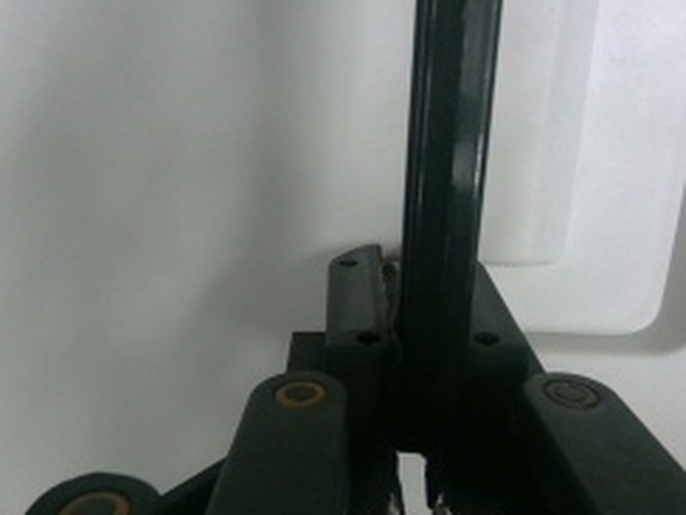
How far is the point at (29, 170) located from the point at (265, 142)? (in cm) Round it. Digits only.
7
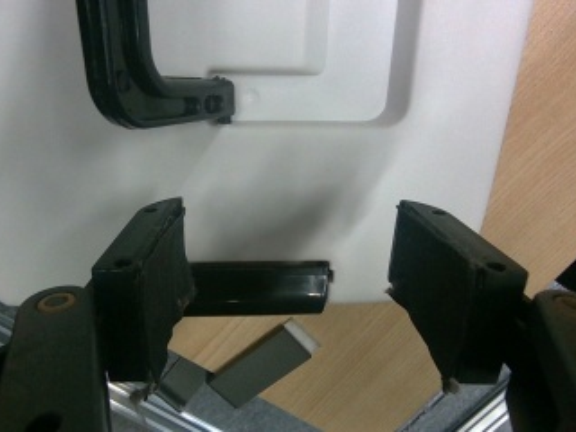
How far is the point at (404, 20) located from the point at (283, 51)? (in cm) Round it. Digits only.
4
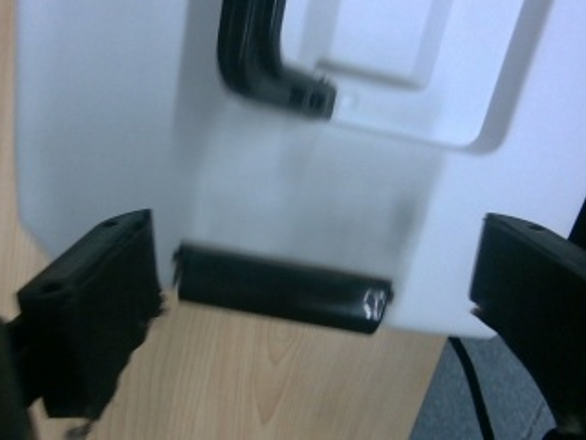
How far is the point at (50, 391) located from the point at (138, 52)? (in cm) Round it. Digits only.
9
